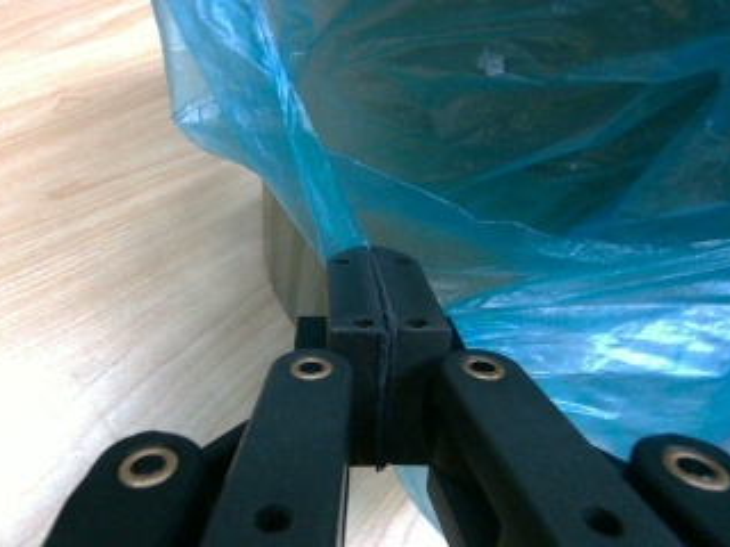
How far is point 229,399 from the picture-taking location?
19.6 centimetres

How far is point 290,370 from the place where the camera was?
0.243 ft

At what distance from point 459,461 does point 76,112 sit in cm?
27.9

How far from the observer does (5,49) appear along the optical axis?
0.891ft

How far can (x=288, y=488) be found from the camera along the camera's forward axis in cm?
5.2

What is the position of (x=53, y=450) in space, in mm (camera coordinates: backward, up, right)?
(-169, -64, -113)

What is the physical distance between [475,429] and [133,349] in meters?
0.173

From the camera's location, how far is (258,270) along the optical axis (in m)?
0.233

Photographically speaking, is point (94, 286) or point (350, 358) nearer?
point (350, 358)

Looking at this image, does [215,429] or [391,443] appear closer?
[391,443]

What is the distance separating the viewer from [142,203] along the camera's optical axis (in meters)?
0.237

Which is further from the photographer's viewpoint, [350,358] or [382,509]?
[382,509]

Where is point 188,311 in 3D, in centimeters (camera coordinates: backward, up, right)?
(-21.2, -1.7, -7.8)

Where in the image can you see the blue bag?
(546, 172)

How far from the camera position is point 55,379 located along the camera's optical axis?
18.2cm

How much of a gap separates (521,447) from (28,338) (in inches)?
7.90

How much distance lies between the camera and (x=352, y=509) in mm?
183

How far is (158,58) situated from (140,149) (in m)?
0.082
